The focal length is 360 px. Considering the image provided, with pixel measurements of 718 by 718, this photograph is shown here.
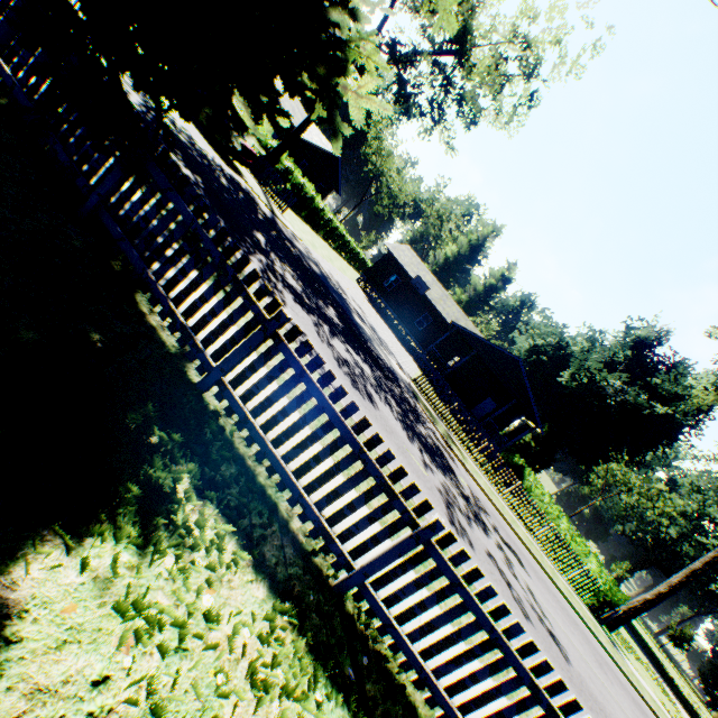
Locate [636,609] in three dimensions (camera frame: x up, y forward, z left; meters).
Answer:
(-13.05, 18.69, -14.45)

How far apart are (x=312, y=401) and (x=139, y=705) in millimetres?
4344

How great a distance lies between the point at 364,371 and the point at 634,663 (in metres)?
22.9

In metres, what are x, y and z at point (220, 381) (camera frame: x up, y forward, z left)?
(-0.25, 3.84, 1.48)

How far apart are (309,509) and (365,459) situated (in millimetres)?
805

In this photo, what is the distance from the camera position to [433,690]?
3418 mm

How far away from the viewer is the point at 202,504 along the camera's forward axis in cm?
294

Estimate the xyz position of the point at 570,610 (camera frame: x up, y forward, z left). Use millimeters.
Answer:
(-9674, 13789, -8123)

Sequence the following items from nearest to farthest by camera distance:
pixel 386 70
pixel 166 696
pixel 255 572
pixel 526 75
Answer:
pixel 166 696 < pixel 255 572 < pixel 386 70 < pixel 526 75

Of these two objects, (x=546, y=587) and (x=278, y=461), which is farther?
(x=546, y=587)

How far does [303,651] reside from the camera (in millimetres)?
2713

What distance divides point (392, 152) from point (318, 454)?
234ft

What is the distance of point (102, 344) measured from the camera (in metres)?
3.17

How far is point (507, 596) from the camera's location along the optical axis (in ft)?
26.8

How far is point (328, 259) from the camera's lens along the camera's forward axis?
88.0ft

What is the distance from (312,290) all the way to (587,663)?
14306mm

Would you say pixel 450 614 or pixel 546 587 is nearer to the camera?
pixel 450 614

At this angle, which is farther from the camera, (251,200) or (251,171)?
(251,171)

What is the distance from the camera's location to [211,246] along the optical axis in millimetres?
3824

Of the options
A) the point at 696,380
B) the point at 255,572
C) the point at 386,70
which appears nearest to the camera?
the point at 255,572

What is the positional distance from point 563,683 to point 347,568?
2.14 metres

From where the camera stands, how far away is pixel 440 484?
9.95 metres

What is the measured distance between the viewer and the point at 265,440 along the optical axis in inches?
147
